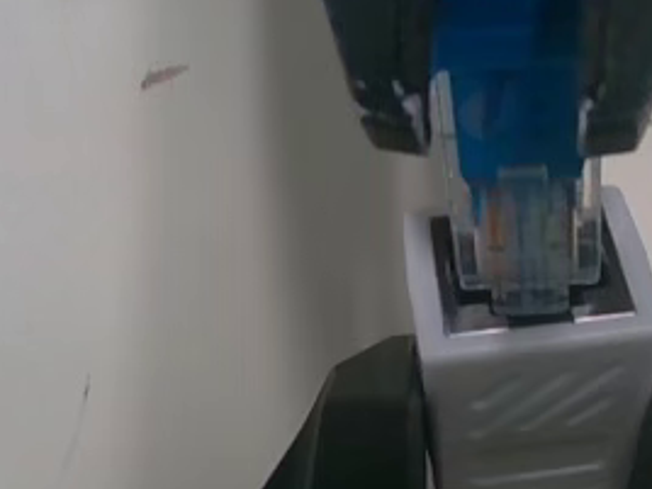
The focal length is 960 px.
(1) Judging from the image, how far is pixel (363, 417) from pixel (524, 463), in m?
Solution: I get 0.02 meters.
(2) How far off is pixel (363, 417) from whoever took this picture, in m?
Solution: Depth: 0.08 meters.
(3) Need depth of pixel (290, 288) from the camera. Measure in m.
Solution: Roughly 0.12 meters from the viewpoint.
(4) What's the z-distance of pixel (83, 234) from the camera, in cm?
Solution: Roughly 12 centimeters from the viewpoint.
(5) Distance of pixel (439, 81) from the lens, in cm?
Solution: Pixel (439, 81) sits about 7 centimeters away.
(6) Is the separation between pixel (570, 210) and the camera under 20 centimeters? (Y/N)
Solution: Y
